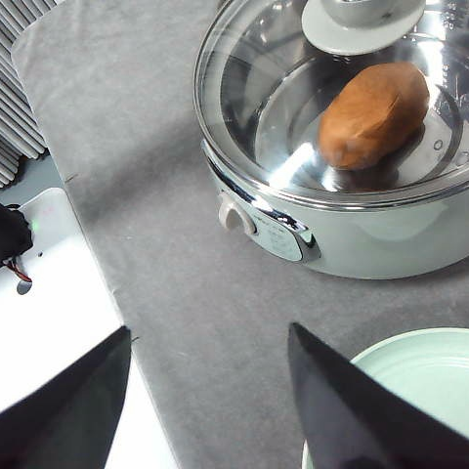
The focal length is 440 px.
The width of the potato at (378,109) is 0.059 m.
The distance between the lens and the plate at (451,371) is 0.309 m.
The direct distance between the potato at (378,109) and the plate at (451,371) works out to 0.189 m.
